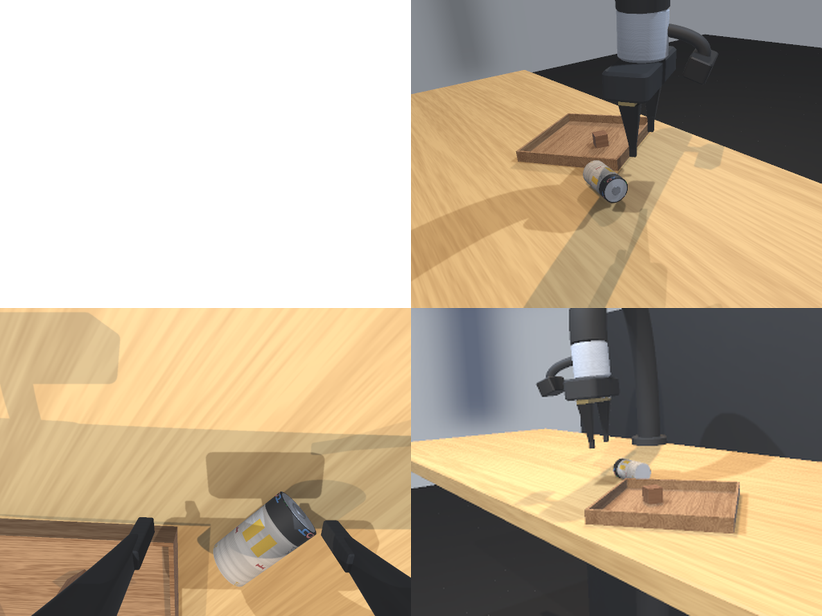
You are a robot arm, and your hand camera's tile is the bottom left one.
Comparing the tray at (49,565) with the battery at (262,539), the object at greater depth is the tray.
When pixel (192,344) and pixel (376,498) are compared by distance to the camera, the closer is pixel (192,344).
The segment joining the battery at (262,539) and pixel (181,367) has a length of 0.11 m.
